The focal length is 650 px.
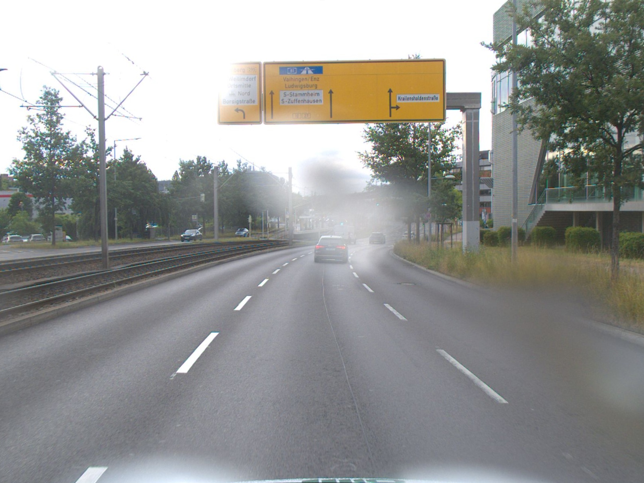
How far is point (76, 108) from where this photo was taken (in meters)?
25.6

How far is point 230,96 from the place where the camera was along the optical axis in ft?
93.6

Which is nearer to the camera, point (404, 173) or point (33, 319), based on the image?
point (33, 319)

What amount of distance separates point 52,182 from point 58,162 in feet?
5.80

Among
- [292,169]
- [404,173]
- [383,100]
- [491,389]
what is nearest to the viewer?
[491,389]

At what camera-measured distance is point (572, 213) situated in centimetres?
4595

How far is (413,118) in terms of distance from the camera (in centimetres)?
2846

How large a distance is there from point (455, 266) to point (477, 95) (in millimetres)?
8436

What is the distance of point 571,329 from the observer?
1118 centimetres

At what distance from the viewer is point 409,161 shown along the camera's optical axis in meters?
45.1

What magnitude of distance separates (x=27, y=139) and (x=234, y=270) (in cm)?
3853

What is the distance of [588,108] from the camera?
1244 cm

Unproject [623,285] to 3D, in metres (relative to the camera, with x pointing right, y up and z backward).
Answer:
(6.41, -0.89, -13.86)

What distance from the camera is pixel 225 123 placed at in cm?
2863

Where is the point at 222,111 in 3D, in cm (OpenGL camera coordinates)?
(-439, 546, -2860)

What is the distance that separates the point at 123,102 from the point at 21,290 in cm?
1153

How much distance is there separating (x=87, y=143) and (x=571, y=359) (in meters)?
56.3

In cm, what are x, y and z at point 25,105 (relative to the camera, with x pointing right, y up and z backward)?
(-1180, 515, -2577)

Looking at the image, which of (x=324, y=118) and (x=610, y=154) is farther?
(x=324, y=118)

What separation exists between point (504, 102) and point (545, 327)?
5.32 m

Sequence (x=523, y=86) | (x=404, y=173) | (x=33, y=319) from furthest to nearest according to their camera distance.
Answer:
(x=404, y=173) → (x=523, y=86) → (x=33, y=319)

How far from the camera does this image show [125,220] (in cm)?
7751
